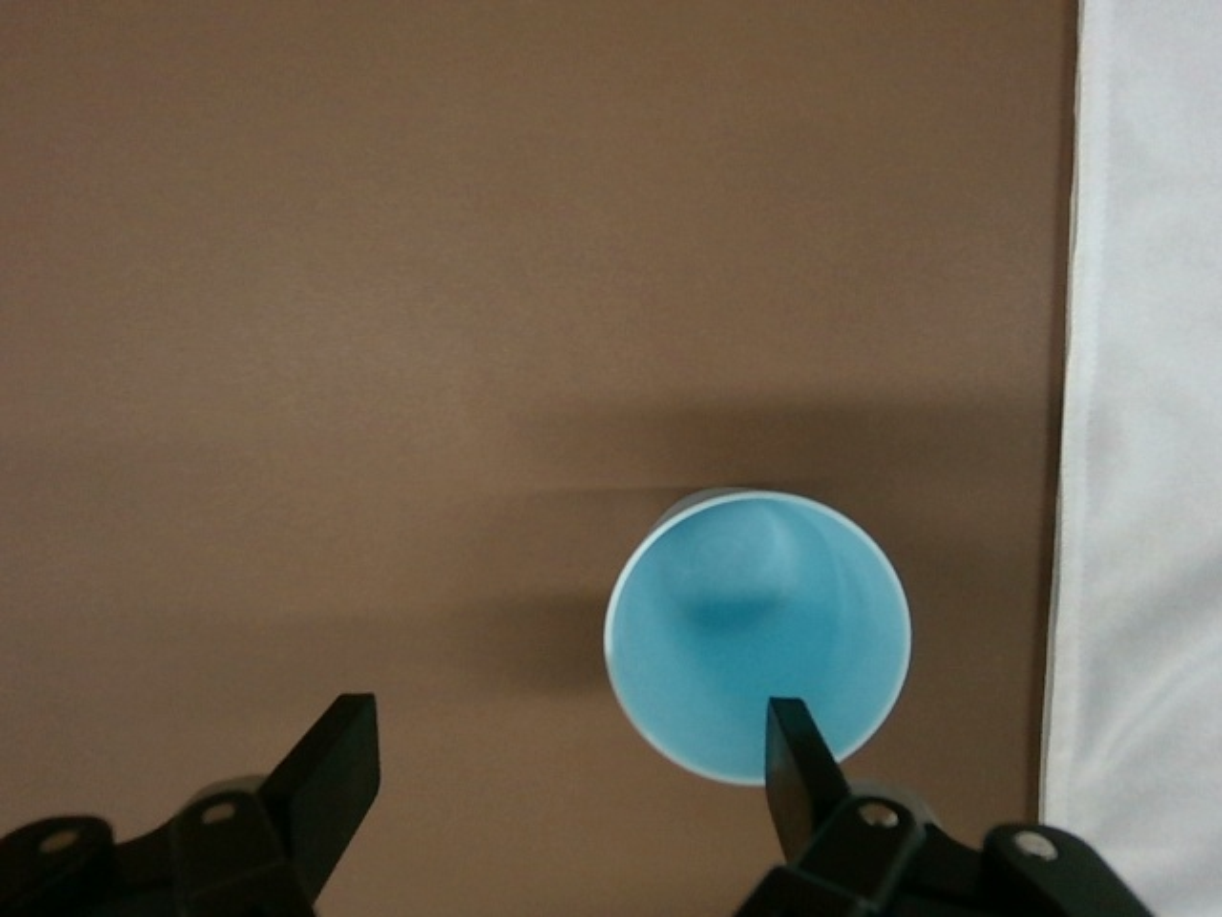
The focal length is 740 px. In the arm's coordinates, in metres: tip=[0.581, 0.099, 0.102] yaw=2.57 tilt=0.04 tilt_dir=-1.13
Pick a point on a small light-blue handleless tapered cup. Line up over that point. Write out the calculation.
Small light-blue handleless tapered cup: pixel (755, 633)
Going straight down, the gripper lands at: (599, 619)
Gap right in the image ≈ 0.055 m
Gap up in the image ≈ -0.004 m
Image right, in the arm's axes = (cos(yaw), sin(yaw)) = (cos(2.57), sin(2.57)) = (-0.841, 0.541)
Image up, in the arm's axes = (-sin(yaw), cos(yaw)) = (-0.541, -0.841)
Move = gap right × image right + gap up × image up = 0.055 × (-0.841, 0.541) + (-0.004) × (-0.541, -0.841) = (-0.044, 0.033) m
Goal = tip + move = (0.581, 0.099) + (-0.044, 0.033) = (0.537, 0.132) m
Distance to move = √((-0.044)² + 0.033²) = 0.055 m
Already lined up (within 0.02 m)? 0.055 ≥ 0.02, so no
